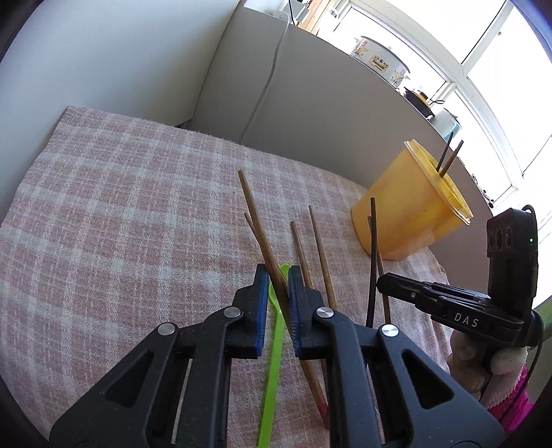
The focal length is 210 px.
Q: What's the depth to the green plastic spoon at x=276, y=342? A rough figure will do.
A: Roughly 15cm
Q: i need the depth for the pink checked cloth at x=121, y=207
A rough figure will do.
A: Roughly 15cm
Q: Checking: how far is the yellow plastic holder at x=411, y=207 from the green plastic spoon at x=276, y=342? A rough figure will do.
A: Roughly 19cm
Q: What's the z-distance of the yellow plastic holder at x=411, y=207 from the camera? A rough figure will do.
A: Roughly 20cm
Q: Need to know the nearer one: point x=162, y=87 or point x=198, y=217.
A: Point x=198, y=217
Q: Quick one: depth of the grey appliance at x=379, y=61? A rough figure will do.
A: Roughly 56cm
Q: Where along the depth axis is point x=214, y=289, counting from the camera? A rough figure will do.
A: Roughly 15cm
